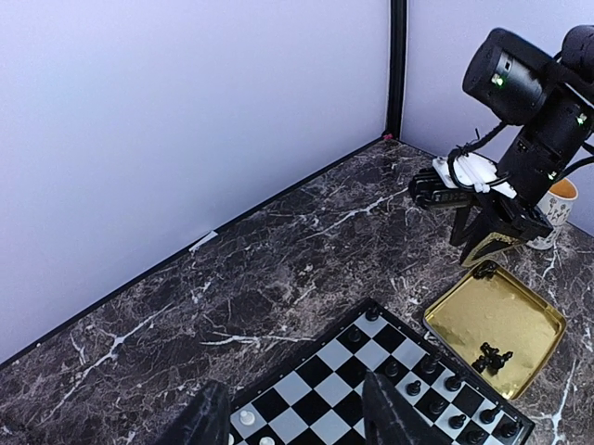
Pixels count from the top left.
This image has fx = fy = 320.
distance camera the spot at 87,207 Answer: roughly 403 mm
Compare the spot at 550,112 with the spot at 485,266: which one is closer to the camera? Answer: the spot at 550,112
quick q: the spot at 65,301 farther from cam than the spot at 505,30? (Y/N) Answer: Y
Estimate how far from the lens the spot at 432,319 is. Answer: roughly 386 mm
Tell me how far into the scene the spot at 185,376 sits, measured from the camera. Answer: roughly 358 mm
